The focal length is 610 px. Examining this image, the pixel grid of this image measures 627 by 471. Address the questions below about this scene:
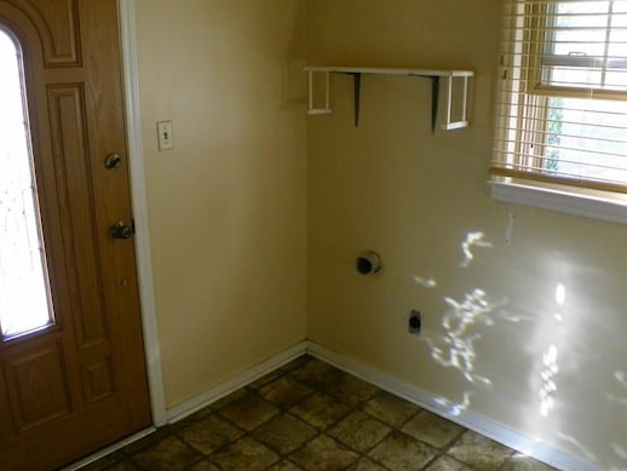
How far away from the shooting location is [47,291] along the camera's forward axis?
84.3 inches

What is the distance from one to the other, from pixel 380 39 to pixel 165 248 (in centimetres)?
123

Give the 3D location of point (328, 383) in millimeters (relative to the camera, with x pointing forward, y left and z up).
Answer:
(2954, -72, -705)

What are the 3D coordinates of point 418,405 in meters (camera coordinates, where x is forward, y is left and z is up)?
(2.77, -0.47, -0.75)

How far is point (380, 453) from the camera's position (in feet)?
8.08

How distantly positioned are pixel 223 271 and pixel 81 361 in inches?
28.0

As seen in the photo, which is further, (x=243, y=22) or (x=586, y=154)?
(x=243, y=22)

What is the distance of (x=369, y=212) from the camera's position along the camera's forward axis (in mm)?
2748

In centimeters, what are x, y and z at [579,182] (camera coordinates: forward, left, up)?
(207, -89, 18)

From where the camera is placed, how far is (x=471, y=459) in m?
2.42

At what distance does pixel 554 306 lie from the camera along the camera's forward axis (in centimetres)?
224

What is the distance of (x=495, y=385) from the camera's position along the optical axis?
2.51 m

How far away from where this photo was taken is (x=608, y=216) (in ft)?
6.65

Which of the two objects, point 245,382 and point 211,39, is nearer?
point 211,39

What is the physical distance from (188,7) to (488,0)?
1106 mm

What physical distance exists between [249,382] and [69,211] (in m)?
1.27

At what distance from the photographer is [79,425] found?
2.35 m

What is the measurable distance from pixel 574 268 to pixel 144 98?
5.44 ft

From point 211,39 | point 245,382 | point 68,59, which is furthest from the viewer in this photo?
point 245,382

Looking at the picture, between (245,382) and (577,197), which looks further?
(245,382)

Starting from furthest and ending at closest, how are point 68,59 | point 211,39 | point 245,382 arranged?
1. point 245,382
2. point 211,39
3. point 68,59

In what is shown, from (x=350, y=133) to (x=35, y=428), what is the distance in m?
1.72

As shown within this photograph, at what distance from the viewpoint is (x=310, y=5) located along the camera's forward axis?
2.71 metres
